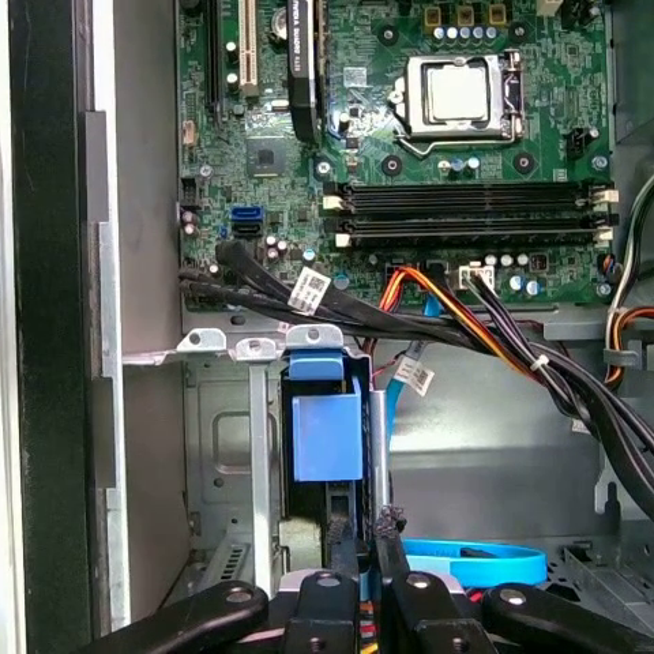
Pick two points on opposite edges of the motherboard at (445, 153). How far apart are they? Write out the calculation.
Actual size: about 24.4 cm
Edges: (180, 153), (609, 153)
Size in pixels = 609 - 180 = 429 px
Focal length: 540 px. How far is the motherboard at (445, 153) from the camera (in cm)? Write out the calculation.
Depth = focal length * actual size / size in pixels = 540 * 24.4 / 429 = 30.7 cm
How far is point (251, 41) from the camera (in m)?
0.294
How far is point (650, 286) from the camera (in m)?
0.313
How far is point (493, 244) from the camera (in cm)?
29.7
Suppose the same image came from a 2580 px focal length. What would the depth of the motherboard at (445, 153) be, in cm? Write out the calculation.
Depth = focal length * actual size / size in pixels = 2580 * 24.4 / 429 = 146.7 cm
